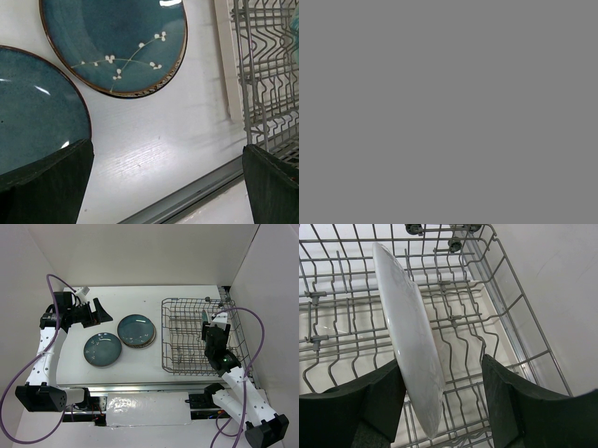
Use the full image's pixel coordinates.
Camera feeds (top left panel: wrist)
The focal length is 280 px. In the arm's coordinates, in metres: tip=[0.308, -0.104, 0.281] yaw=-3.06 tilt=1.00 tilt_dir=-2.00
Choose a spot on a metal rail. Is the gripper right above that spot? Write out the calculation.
Metal rail: pixel (163, 215)
Going straight down, the gripper lands at: (53, 120)
Gap right in the picture ≈ 0.190 m
Gap up in the picture ≈ -0.181 m
Picture right, in the arm's axes = (cos(yaw), sin(yaw)) = (cos(-3.06), sin(-3.06)) = (-0.997, -0.082)
Picture up, in the arm's axes = (-sin(yaw), cos(yaw)) = (0.082, -0.997)
Move = gap right × picture right + gap up × picture up = 0.190 × (-0.997, -0.082) + (-0.181) × (0.082, -0.997) = (-0.204, 0.165) m
New position = tip + move = (0.308, -0.104) + (-0.204, 0.165) = (0.104, 0.061) m
Distance to move = √((-0.204)² + 0.165²) = 0.262 m
Lined up (within 0.02 m)? 0.262 ≥ 0.02, so no
